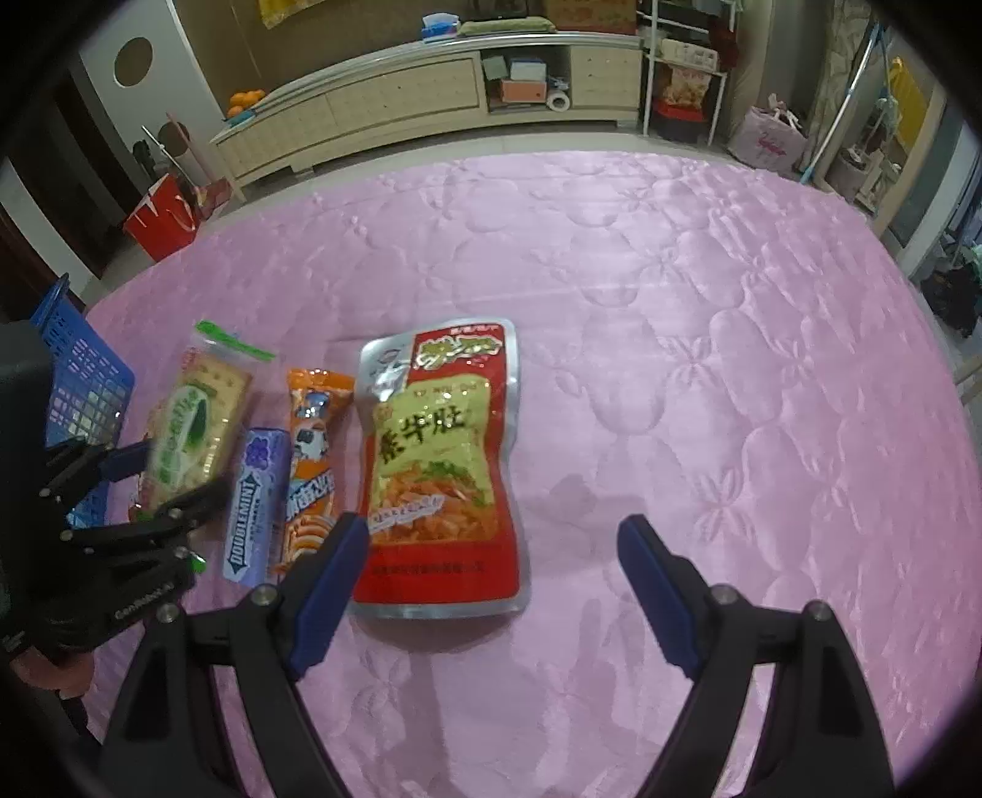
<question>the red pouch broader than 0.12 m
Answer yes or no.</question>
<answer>no</answer>
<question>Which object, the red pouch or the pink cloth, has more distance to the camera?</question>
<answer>the pink cloth</answer>
